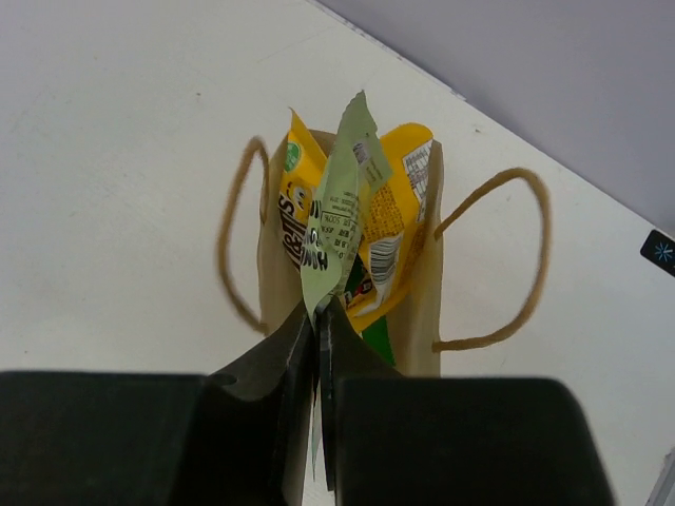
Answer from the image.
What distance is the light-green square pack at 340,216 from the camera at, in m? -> 0.124 m
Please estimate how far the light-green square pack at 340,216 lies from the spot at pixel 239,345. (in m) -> 0.302 m
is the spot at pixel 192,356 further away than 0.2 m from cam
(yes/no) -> yes
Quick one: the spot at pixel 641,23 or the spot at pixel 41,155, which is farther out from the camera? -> the spot at pixel 41,155
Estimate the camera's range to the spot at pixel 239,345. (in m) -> 0.394 m
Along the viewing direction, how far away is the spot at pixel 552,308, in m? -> 0.410 m
